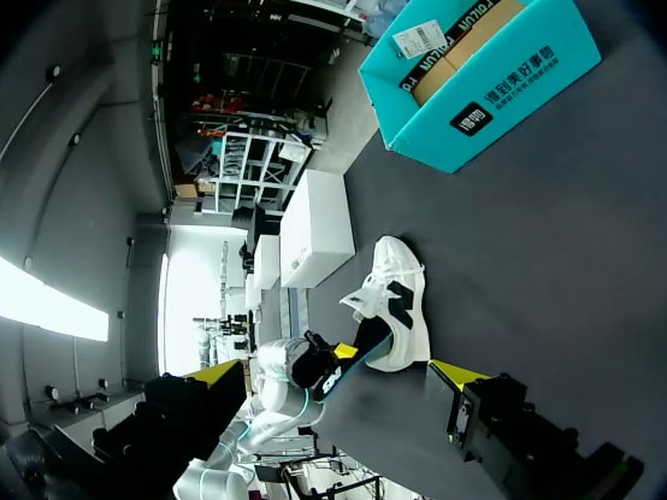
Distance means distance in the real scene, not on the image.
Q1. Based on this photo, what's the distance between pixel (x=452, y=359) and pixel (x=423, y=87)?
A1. 23.5 inches

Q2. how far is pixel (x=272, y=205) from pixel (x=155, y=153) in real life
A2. 106.0 inches

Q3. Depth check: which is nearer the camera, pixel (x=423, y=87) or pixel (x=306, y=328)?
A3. Pixel (x=423, y=87)

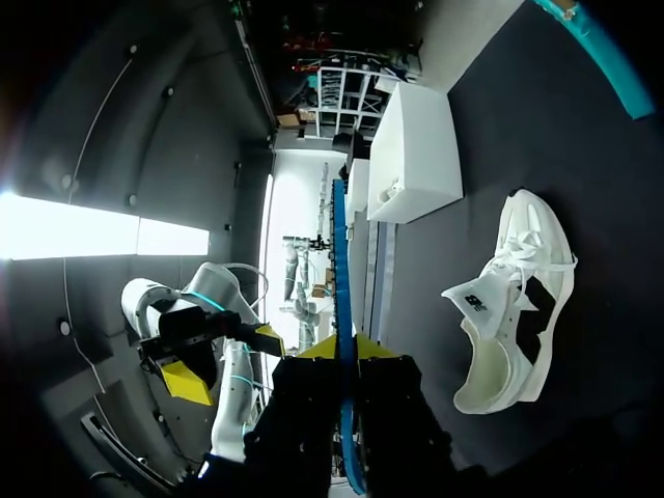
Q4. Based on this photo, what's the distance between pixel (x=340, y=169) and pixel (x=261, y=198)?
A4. 76.2 inches

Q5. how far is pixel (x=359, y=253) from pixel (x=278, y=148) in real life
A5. 163.7 inches

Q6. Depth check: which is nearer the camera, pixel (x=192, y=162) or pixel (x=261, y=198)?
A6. Pixel (x=192, y=162)

